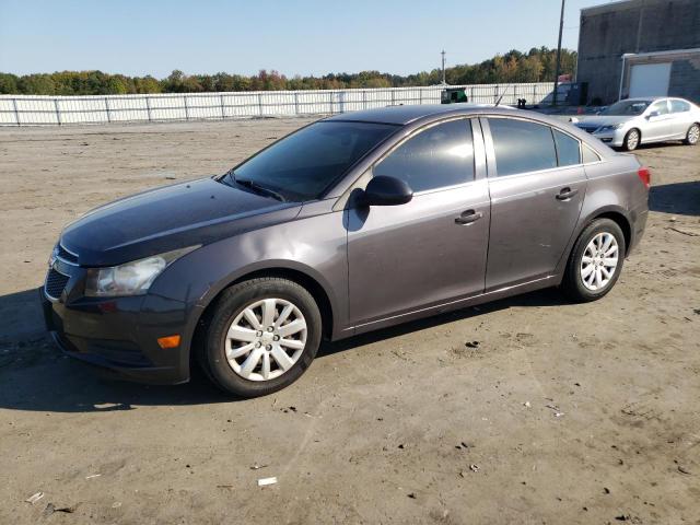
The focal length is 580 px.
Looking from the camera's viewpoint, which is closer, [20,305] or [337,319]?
[337,319]

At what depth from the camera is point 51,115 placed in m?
37.0

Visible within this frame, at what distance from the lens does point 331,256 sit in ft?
12.0

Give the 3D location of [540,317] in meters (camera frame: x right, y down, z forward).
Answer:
(1.60, 0.46, 4.84)

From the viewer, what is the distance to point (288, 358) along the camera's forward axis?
3639 millimetres

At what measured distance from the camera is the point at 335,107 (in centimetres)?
4644

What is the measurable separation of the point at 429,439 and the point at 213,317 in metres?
1.39

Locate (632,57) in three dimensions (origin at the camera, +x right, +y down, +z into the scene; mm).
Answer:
(17541, -12723, 35875)

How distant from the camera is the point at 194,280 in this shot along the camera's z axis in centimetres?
326

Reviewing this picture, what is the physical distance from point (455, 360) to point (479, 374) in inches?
9.6

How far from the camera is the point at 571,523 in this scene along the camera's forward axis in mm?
2549

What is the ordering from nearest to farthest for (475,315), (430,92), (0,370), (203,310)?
(203,310)
(0,370)
(475,315)
(430,92)

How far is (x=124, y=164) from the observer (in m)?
15.4

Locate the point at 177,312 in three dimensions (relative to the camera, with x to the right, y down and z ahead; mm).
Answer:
(-968, 280, 3248)

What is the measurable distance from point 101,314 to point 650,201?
28.9 ft

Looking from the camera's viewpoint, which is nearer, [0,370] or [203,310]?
[203,310]

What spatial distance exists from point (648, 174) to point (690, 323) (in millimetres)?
1483

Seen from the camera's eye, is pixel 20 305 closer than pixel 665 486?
No

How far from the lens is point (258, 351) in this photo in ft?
11.6

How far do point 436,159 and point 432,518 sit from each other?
248 centimetres

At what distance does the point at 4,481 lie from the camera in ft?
9.35

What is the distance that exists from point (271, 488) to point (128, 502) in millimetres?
663

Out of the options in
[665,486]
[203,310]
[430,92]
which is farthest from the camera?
[430,92]
